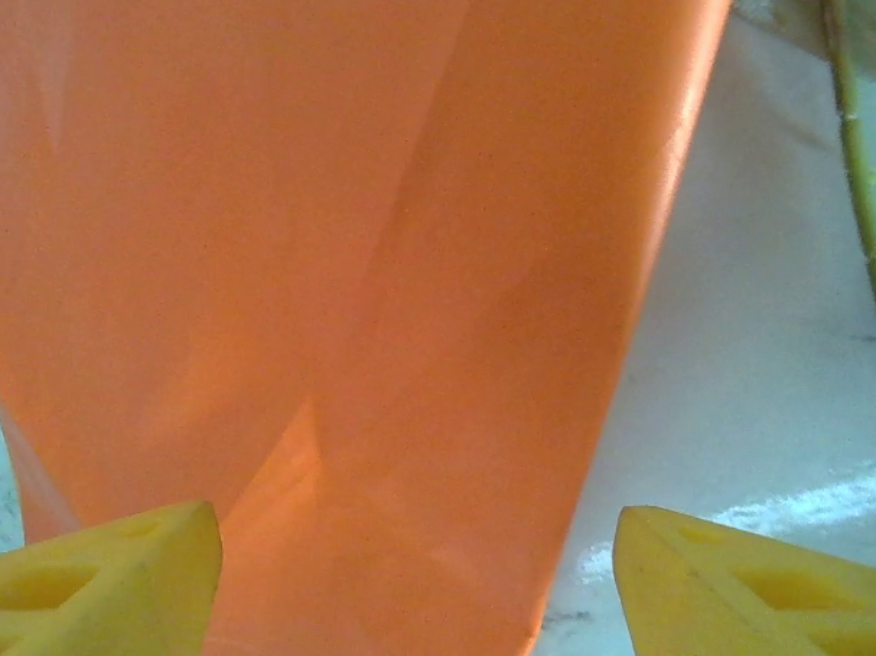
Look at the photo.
jaws left of the paper at <358, 253>?

No.

To reach the paper at <358, 253>, which way would the stem at <853, 137> need to slide across the image, right or left?

Left.

Does forward motion of 6 cm put the gripper's fingertips on the far side of the point level with the paper at <358, 253>?

No.

Look at the stem at <853, 137>. Is the paper at <358, 253> closer to the camera than that, or farther?

Farther.

Which vertical image direction should the gripper follow to keep its distance from the stem at <853, 137>?

Down.

